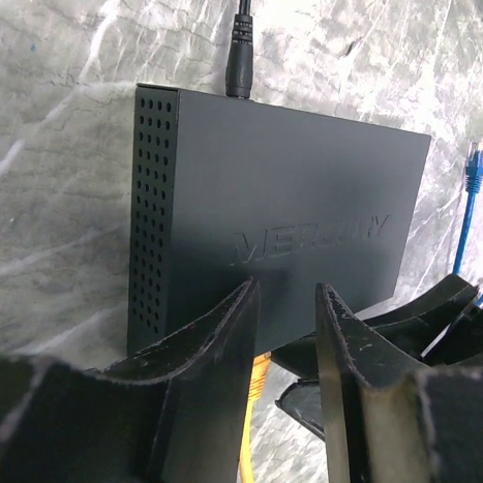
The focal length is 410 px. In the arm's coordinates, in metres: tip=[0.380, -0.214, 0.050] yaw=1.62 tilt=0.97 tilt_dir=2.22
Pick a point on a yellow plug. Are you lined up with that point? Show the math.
Yellow plug: at (262, 371)
Where the gripper would land, going straight down: (264, 282)
Error right in the image ≈ 0.008 m
Error up in the image ≈ -0.054 m
Image right, in the arm's axes = (cos(yaw), sin(yaw)) = (cos(1.62), sin(1.62)) = (-0.049, 0.999)
Image up, in the arm's axes = (-sin(yaw), cos(yaw)) = (-0.999, -0.049)
Move = error right × image right + error up × image up = 0.008 × (-0.049, 0.999) + (-0.054) × (-0.999, -0.049) = (0.054, 0.011) m
Goal = tip + move = (0.380, -0.214) + (0.054, 0.011) = (0.434, -0.203) m
Distance to move = √(0.054² + 0.011²) = 0.055 m
Lined up (within 0.02 m)? 0.055 ≥ 0.02, so no
